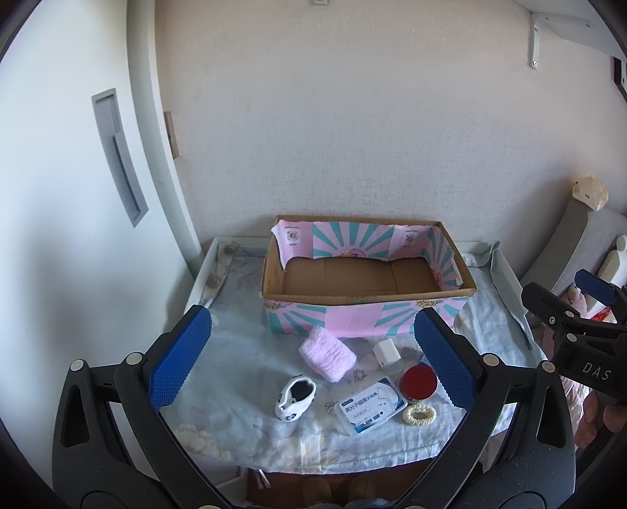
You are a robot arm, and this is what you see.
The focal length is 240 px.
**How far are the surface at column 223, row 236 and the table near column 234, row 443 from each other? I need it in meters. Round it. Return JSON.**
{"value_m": 0.38}

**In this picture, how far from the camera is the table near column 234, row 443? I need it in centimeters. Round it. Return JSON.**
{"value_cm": 24}

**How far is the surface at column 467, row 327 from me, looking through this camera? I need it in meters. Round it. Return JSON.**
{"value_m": 0.38}

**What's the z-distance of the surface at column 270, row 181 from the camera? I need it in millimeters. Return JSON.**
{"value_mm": 396}

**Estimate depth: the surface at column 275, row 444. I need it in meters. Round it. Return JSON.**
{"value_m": 0.25}

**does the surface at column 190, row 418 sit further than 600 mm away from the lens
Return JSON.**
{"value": false}

